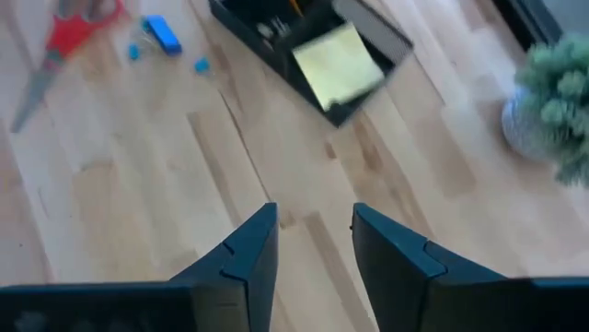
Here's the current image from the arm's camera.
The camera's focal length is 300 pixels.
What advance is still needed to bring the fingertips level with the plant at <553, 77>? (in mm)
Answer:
182 mm.
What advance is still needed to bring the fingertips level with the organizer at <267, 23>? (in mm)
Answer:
290 mm.
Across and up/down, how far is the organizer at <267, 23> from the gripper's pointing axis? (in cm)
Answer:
4.1 cm to the left and 8.8 cm up.
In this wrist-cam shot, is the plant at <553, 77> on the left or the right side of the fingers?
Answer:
Right.
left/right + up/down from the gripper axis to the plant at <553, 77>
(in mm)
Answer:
224 mm to the right and 36 mm up.
